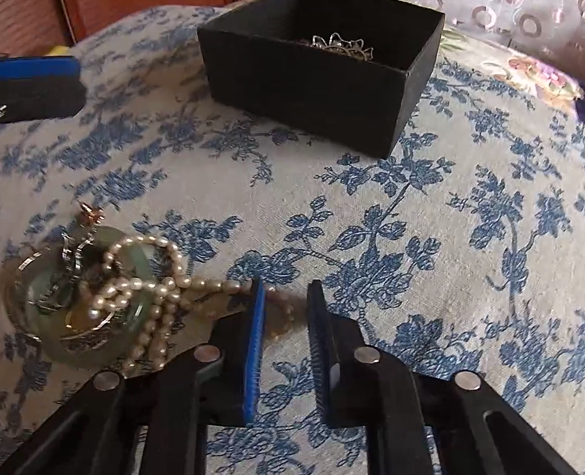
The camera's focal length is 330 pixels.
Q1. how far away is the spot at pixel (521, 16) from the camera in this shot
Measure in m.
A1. It's 1.189 m away.

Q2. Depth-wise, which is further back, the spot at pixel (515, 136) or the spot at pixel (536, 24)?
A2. The farther one is the spot at pixel (536, 24).

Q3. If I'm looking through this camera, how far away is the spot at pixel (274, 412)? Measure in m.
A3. Its depth is about 0.109 m.

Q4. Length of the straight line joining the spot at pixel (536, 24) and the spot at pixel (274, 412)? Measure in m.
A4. It's about 2.144 m.

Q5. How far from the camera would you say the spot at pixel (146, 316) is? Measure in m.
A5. Looks like 0.123 m.

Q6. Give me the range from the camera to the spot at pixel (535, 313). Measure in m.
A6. About 0.123 m.

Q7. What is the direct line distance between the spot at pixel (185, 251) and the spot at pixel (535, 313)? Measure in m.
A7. About 0.170 m, straight-line.

